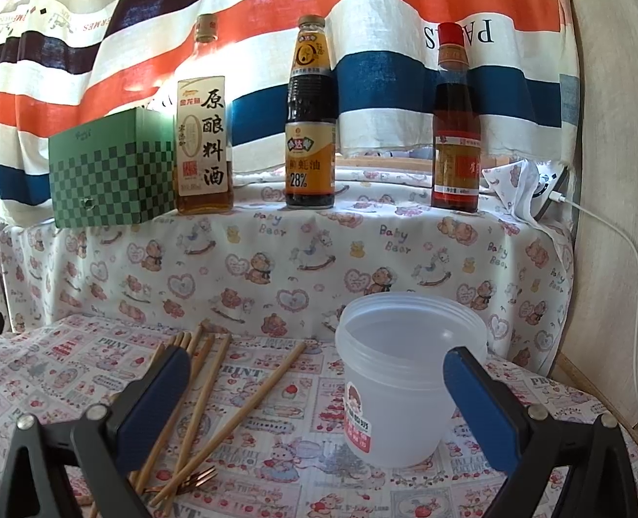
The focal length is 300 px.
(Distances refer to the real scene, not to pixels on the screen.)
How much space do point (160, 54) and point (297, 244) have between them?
36.5cm

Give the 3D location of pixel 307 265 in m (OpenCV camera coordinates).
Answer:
(-0.012, 0.007, 0.312)

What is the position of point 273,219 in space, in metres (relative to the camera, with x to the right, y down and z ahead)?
(-0.046, -0.041, 0.303)

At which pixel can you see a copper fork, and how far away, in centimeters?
[196, 475], 15.1 centimeters

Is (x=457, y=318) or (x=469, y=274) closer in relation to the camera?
(x=457, y=318)

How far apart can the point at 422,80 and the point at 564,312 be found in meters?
0.337

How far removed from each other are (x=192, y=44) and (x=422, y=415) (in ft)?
1.526

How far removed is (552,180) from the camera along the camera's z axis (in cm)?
28.8

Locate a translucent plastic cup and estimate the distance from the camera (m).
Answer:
[398, 401], 0.141 m

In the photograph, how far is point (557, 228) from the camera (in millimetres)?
284

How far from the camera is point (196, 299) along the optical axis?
0.327 m

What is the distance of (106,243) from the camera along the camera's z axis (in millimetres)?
312

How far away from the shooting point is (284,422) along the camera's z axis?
21.5 centimetres

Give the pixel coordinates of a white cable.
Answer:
(617, 229)

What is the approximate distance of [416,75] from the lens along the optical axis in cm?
27.7

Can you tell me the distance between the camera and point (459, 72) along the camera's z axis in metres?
0.284

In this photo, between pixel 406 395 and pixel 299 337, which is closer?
pixel 406 395

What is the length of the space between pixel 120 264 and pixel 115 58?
0.988 feet

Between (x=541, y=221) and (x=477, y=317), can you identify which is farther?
(x=541, y=221)

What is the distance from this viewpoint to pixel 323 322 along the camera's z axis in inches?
13.16
